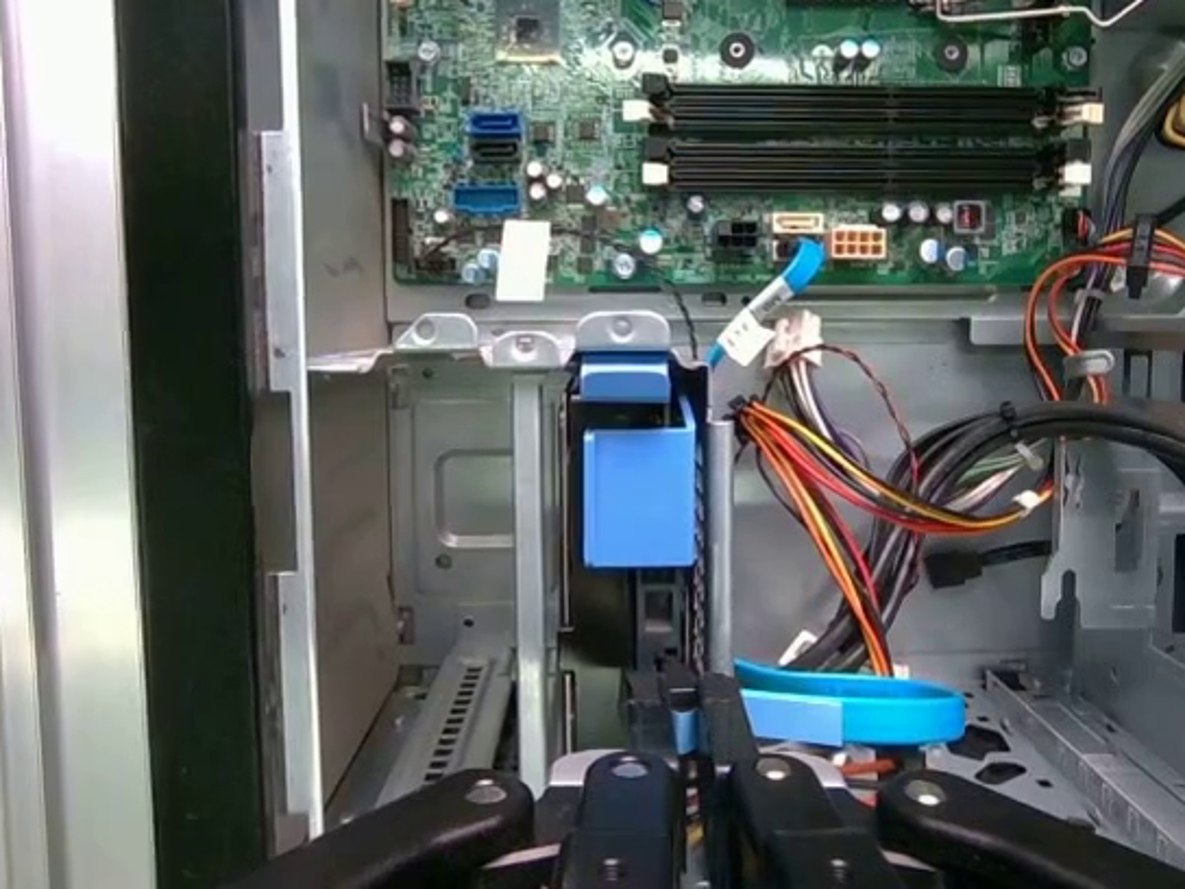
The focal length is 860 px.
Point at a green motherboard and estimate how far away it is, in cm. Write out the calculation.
Location: (669, 51)
Edge pixels: (386, 65), (1088, 65)
Size in the image = 1088 − 386 = 702 px
Real size ≈ 24.3 cm
Distance = focal length × real size ÷ size in the image = 860 × 24.3 ÷ 702 = 29.8 cm
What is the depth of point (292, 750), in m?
0.154
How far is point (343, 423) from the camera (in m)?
0.258
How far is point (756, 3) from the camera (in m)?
0.297
